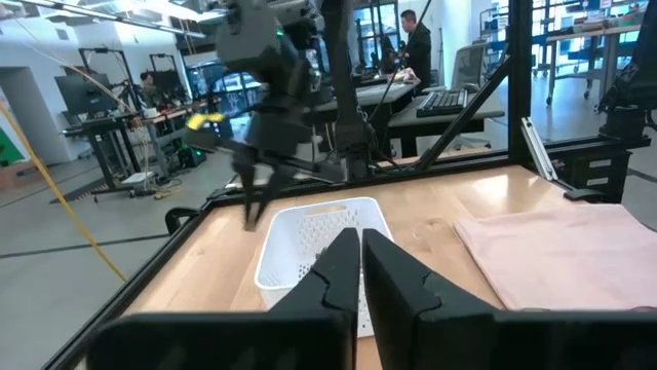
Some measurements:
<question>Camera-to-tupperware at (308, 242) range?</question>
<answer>0.51 meters</answer>
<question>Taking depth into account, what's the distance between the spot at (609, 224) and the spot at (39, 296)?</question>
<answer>2.87 meters</answer>
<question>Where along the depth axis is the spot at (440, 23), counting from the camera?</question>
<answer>3.74 meters</answer>
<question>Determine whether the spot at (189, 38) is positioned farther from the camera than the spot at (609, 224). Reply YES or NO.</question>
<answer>YES</answer>
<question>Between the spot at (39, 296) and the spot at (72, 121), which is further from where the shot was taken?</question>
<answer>the spot at (72, 121)</answer>
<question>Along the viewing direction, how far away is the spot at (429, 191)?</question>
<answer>0.69 meters</answer>
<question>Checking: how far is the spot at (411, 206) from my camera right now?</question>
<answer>0.64 meters</answer>
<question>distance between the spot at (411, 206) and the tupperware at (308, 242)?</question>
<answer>0.23 meters</answer>
